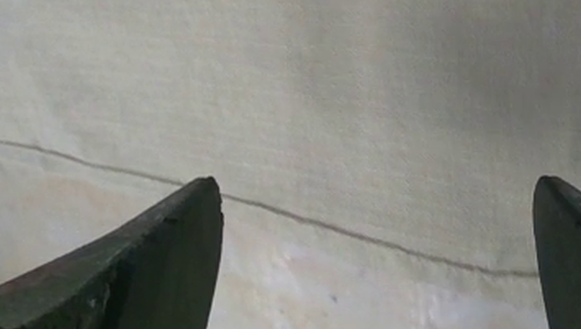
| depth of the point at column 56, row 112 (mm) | 290 |
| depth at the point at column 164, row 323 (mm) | 116 |
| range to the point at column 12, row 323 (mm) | 81 |
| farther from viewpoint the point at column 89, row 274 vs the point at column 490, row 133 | point at column 490, row 133 |
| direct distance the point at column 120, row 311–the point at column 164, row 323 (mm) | 20 |
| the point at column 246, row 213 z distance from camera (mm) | 240 |
